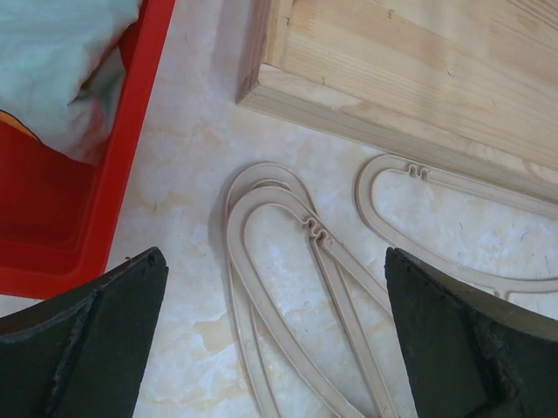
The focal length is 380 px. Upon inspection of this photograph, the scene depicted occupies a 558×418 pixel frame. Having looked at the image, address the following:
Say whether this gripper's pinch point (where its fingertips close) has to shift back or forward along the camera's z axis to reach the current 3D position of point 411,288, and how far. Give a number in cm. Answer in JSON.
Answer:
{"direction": "back", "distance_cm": 2.9}

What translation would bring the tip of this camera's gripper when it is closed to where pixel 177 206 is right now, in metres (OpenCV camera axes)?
(-0.076, -0.021, 0.138)

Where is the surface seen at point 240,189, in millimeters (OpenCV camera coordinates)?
(-32, -16, 308)

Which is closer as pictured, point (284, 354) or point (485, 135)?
point (284, 354)

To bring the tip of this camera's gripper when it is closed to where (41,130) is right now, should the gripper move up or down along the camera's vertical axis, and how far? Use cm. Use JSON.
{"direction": "up", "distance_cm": 6.4}

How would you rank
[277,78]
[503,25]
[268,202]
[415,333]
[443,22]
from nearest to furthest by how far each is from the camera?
[415,333], [277,78], [268,202], [443,22], [503,25]

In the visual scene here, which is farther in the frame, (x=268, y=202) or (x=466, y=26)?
(x=466, y=26)

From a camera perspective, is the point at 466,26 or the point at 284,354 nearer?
the point at 284,354

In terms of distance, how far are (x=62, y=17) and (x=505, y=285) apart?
48.3cm

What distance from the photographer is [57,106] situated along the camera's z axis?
20.0 cm

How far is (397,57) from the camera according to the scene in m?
0.373

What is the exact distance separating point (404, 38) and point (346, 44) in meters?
0.071

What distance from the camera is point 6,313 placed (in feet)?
0.793

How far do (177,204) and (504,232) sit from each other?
1.204 feet

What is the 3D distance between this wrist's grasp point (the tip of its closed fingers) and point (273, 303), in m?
0.176

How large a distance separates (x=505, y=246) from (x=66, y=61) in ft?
1.498

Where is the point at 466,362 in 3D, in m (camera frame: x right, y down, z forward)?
(0.043, 0.035, 0.085)

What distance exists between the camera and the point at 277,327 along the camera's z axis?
12.43 inches

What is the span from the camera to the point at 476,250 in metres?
0.412

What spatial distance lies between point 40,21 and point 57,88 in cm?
5.3

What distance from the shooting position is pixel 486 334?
0.078 metres

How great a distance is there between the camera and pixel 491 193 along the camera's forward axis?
16.66 inches

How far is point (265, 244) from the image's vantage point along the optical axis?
1.033 feet

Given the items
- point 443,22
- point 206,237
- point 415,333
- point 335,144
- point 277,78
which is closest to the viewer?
point 415,333

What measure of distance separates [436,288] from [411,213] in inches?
11.45

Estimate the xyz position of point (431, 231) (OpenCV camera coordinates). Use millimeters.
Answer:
(156, 23, 388)

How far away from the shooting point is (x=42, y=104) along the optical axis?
0.653 ft
